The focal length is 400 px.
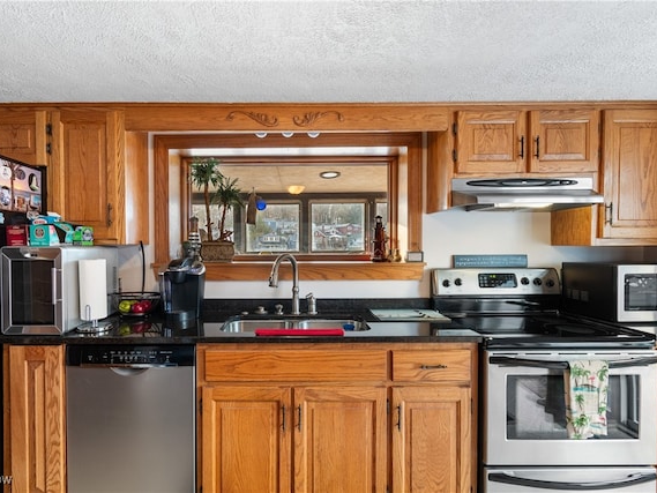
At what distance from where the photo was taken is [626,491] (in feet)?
5.92

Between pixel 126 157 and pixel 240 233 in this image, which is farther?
pixel 240 233

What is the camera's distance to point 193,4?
1210 mm

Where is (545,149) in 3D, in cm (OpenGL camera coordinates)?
(113, 51, -211)

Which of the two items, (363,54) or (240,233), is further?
(240,233)

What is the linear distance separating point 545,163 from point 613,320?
87 cm

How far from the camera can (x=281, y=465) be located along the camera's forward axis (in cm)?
178

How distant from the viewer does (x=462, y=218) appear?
2462mm

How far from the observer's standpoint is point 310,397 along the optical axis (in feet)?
5.86

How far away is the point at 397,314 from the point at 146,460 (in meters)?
1.43

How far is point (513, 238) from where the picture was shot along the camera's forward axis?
2.48 meters

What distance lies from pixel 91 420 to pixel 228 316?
81 centimetres

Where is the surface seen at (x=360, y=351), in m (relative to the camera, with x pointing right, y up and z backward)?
(0.14, -0.47, -1.80)

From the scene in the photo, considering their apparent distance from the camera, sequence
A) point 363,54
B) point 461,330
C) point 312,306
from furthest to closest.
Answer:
point 312,306
point 461,330
point 363,54

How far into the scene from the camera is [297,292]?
230cm

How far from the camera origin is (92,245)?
202cm

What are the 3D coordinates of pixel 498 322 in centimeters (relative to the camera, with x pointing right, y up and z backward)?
(93, -42, -220)

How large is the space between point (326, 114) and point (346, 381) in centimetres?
133

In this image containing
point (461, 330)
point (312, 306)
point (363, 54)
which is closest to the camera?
point (363, 54)

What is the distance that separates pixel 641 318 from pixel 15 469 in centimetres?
305

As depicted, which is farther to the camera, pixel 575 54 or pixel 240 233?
pixel 240 233

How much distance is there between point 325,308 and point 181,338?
0.92m

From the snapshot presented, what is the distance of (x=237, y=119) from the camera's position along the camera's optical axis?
6.78 feet
